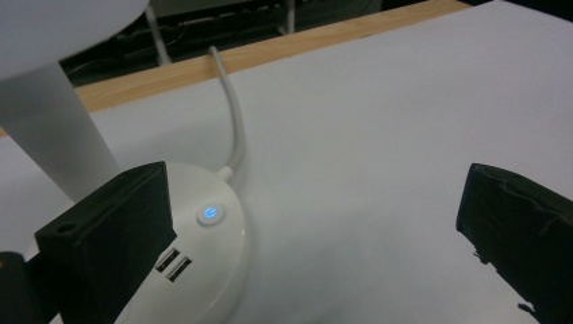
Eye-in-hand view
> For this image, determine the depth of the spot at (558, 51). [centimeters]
Approximately 35.8 cm.
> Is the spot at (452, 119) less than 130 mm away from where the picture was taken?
No.
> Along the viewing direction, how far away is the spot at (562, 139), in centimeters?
Approximately 24.9 cm.
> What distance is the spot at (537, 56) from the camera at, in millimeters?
Approximately 353 mm.
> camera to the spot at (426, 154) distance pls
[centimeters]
Approximately 23.8 cm.
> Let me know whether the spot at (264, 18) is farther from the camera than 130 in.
No.
